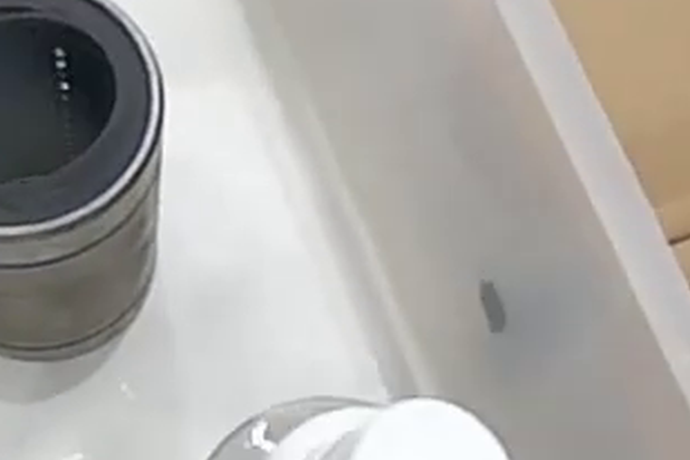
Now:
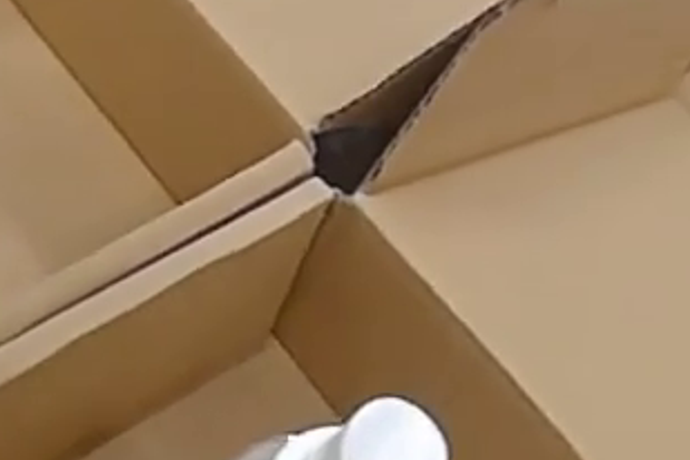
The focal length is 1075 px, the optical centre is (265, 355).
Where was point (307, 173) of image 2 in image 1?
out of view
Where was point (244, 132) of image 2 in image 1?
out of view
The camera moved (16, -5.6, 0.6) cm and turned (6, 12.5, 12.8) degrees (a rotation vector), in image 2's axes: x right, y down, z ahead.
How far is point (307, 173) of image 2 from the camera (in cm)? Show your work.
In image 1: out of view, so can't triangulate
Depth ≈ 26.8 cm
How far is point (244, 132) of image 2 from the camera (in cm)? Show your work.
In image 1: out of view, so can't triangulate
Depth ≈ 29.2 cm
